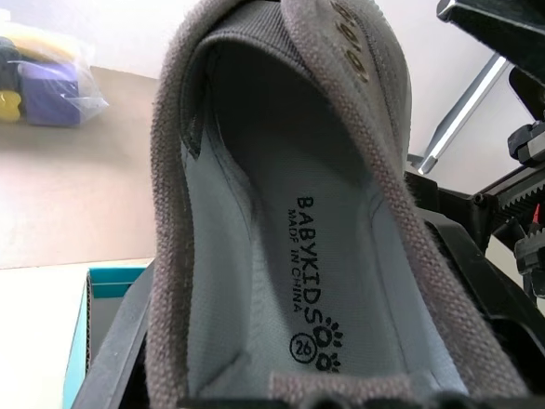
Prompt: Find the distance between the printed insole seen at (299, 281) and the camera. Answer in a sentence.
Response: The printed insole seen at (299, 281) is at a depth of 106 millimeters.

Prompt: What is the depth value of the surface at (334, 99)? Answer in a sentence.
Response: The surface at (334, 99) appears at a camera distance of 63 millimeters.

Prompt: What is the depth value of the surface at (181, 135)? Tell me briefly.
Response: The depth of the surface at (181, 135) is 65 millimeters.

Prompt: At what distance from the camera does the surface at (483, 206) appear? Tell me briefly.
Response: The camera depth at the surface at (483, 206) is 171 millimeters.

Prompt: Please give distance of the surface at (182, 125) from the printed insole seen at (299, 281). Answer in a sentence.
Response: The distance of the surface at (182, 125) from the printed insole seen at (299, 281) is about 60 millimeters.

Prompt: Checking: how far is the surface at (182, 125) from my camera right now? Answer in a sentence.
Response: The surface at (182, 125) lies at roughly 65 millimeters from the camera.

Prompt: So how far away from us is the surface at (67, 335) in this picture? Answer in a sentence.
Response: The distance from the camera to the surface at (67, 335) is 233 millimeters.

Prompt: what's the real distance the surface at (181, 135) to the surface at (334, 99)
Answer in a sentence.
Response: From the surface at (181, 135) to the surface at (334, 99) it is 27 millimeters.

